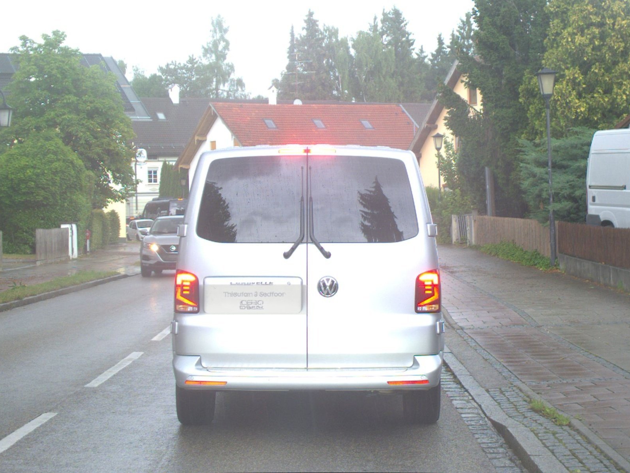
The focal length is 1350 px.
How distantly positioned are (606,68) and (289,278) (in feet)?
76.3

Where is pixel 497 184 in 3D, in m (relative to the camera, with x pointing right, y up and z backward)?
(5.79, 1.64, -42.86)

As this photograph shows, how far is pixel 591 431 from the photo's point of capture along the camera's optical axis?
8.71m

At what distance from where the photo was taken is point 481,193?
44243 millimetres

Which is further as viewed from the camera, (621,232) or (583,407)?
(621,232)

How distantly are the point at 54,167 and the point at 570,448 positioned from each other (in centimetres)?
4173

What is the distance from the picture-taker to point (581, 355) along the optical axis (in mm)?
14186

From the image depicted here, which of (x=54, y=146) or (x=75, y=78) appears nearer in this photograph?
(x=54, y=146)

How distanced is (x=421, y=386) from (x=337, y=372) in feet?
1.80

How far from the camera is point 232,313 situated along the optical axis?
8744mm

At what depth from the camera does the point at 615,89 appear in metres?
30.6

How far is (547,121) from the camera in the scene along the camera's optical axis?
3276cm

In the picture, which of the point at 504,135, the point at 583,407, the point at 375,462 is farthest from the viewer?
the point at 504,135

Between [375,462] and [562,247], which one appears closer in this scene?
[375,462]

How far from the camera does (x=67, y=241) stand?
44.9m

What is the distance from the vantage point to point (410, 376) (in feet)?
28.4

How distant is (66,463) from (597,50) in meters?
24.4

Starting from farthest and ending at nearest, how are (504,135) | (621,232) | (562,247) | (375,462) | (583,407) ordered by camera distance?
(504,135)
(562,247)
(621,232)
(583,407)
(375,462)

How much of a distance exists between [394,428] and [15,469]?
2344 millimetres

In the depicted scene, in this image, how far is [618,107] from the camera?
30.2 metres

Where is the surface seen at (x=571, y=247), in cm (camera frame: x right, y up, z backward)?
(548, -23, -2874)

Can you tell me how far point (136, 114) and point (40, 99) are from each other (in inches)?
228

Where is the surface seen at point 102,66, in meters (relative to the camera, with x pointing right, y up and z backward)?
(-9.24, 7.32, -58.54)
